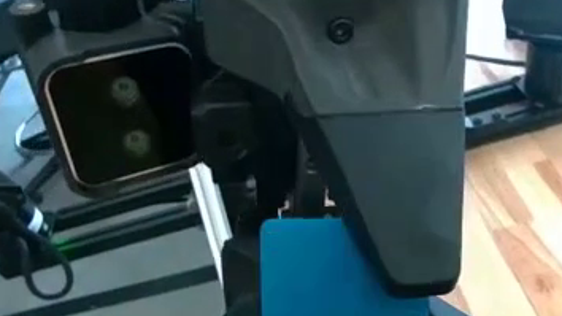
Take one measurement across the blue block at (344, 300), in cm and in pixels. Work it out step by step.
Real size ≈ 3.1 cm
Opposite edges: (261, 300), (427, 300)
Apparent size = 427 − 261 = 166 px
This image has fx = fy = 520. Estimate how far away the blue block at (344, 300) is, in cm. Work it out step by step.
Depth = focal length × real size / apparent size = 520 × 3.1 / 166 = 9.7 cm
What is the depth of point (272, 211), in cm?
16.8
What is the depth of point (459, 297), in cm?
42.9
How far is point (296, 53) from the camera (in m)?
0.094
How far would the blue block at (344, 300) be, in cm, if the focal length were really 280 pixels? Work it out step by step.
Depth = focal length × real size / apparent size = 280 × 3.1 / 166 = 5.2 cm
